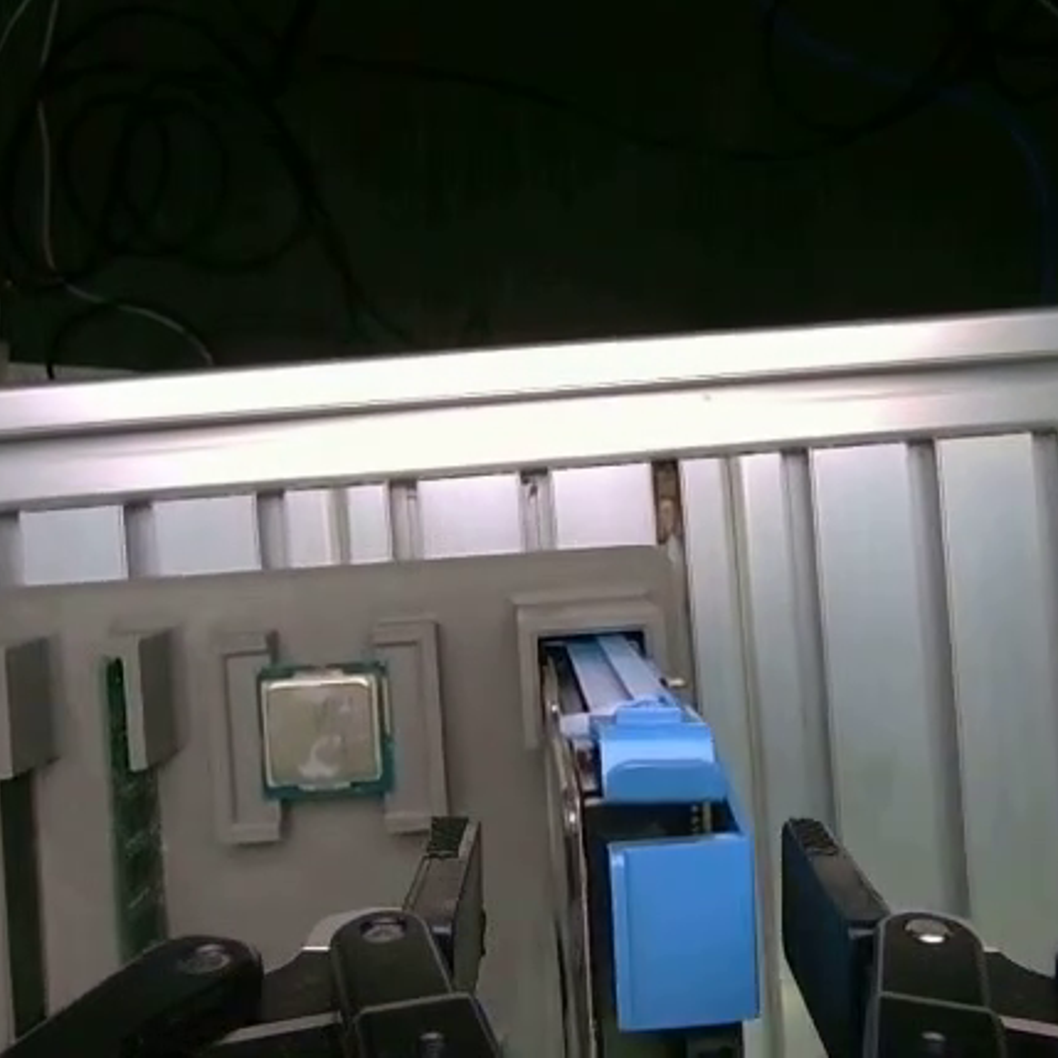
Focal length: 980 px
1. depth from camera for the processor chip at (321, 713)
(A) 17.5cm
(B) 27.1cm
B
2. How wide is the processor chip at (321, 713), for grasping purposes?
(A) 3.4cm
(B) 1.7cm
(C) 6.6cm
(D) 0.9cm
A
